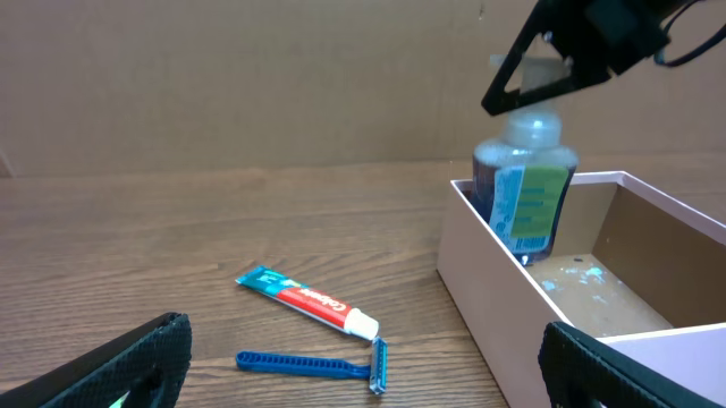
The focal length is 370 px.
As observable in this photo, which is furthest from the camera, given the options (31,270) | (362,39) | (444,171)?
(444,171)

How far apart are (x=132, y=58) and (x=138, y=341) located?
1.811 ft

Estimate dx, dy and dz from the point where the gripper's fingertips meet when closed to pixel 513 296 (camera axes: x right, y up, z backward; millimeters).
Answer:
(98, -26, -144)

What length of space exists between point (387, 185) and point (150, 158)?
371 mm

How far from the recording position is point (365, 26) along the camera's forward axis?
20.56 inches

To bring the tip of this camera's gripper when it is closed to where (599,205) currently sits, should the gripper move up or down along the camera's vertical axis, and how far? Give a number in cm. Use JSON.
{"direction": "up", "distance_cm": 3.3}

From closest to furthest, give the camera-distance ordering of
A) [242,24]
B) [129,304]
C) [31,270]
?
[129,304] < [31,270] < [242,24]

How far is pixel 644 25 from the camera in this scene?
20.1cm

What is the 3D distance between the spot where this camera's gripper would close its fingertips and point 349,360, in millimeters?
211

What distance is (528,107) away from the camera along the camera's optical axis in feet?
0.90

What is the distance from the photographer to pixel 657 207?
32.7 cm

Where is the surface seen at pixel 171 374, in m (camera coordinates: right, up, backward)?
(-0.046, -0.041, -0.088)

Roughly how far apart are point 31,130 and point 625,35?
0.70 m

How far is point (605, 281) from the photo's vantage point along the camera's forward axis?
373mm

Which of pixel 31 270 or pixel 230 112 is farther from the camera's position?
pixel 230 112

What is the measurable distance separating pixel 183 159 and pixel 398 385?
0.48m

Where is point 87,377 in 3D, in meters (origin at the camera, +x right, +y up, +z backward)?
(-0.047, -0.030, -0.062)

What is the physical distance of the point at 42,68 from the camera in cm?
49.0

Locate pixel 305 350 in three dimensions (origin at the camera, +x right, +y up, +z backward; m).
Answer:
(-0.047, -0.117, -0.294)

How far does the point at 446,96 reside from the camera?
59.2 cm

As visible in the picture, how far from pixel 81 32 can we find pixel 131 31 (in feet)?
0.20

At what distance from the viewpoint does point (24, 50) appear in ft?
1.56

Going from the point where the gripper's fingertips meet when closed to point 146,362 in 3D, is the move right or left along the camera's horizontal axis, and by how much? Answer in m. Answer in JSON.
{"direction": "left", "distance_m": 0.045}

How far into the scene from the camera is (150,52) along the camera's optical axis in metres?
0.50

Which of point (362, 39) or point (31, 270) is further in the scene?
point (362, 39)

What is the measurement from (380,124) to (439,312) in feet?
1.15

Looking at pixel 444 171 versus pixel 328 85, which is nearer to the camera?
pixel 328 85
